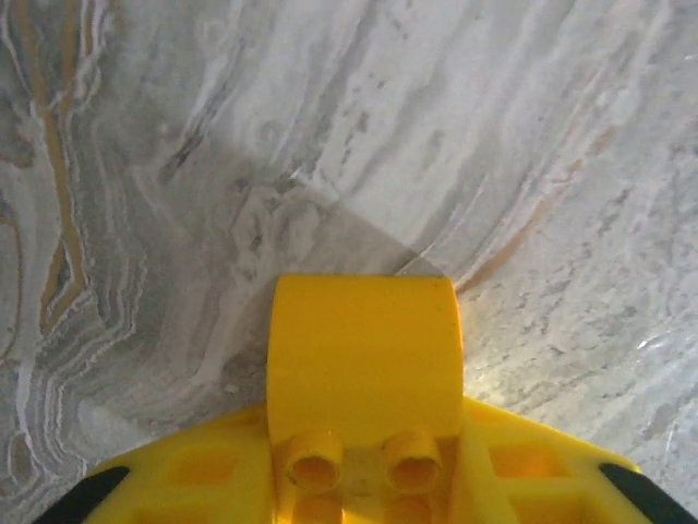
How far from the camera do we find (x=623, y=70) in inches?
2.57

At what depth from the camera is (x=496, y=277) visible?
8.0 centimetres

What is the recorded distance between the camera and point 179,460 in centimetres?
6.8

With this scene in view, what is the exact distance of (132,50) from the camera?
2.56 inches

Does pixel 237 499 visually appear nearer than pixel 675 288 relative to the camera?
Yes

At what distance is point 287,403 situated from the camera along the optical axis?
0.069m

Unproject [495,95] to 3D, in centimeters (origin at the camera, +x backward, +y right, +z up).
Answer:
(-6.7, 2.2, 2.6)

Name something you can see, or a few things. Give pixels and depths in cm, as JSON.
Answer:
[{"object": "yellow lego", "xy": [362, 349], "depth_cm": 7.0}]

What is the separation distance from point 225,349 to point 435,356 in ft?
0.142

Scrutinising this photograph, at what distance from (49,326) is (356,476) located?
0.067 meters

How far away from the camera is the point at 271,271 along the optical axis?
8.0 cm

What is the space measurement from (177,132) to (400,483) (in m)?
0.069

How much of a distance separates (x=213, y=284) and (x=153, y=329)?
0.017 metres

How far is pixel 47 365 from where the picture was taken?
0.292 feet

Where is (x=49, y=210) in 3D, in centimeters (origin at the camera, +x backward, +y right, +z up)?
(-7.5, -5.4, 0.9)

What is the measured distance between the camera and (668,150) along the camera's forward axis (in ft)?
0.230

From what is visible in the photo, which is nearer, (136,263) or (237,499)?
(237,499)
